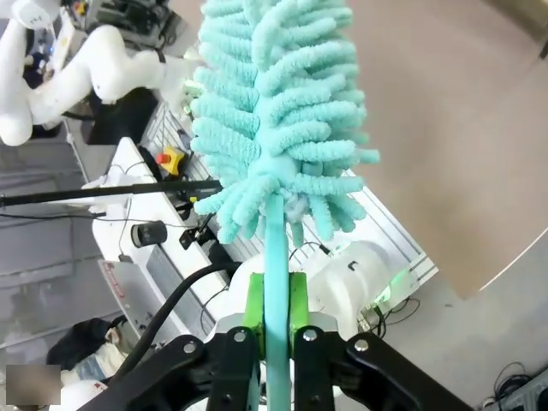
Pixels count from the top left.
Straight-line distance, the surface at (542, 206) to the surface at (143, 139)?
Options: 277.9 centimetres | 579.6 centimetres | 133.3 centimetres
133.3 centimetres
Which one's further back, the surface at (139, 276) or the surface at (171, 79)?
Options: the surface at (139, 276) | the surface at (171, 79)
the surface at (139, 276)
Work out how far the surface at (128, 142) is from the camera's viewpoint.
Options: 61.9 centimetres | 19.6 centimetres | 110.0 centimetres | 34.8 centimetres
110.0 centimetres
Estimate the real-world distance between the surface at (171, 79) and the surface at (128, 142).
Options: 36.7 centimetres | 71.9 centimetres
36.7 centimetres
For this image, determine the depth of the surface at (360, 46).
Options: 54.4 centimetres | 89.1 centimetres
54.4 centimetres
is the surface at (542, 206) behind the surface at (143, 139) depth-wise
Options: No | Yes
No
What's the depth to the surface at (477, 138)?
Options: 21.0 centimetres | 65.4 centimetres | 44.8 centimetres | 30.7 centimetres
44.8 centimetres
